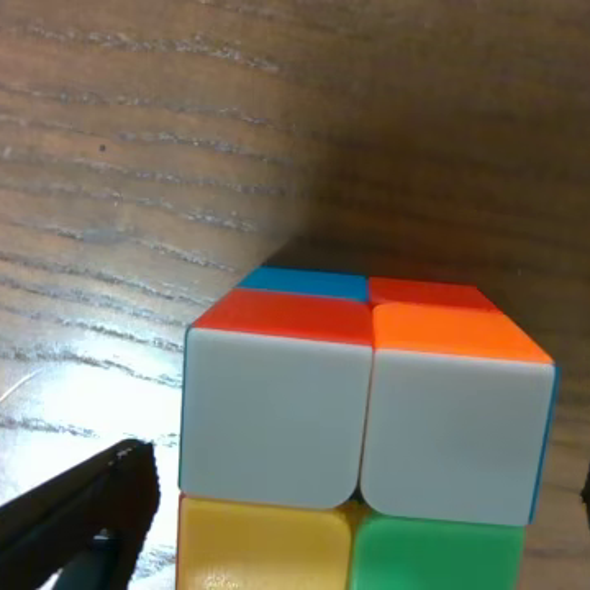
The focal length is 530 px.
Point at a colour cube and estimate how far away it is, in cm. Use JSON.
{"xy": [369, 384], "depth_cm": 7.1}
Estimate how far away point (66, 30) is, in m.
0.107
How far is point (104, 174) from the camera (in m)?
0.113
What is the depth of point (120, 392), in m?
0.123
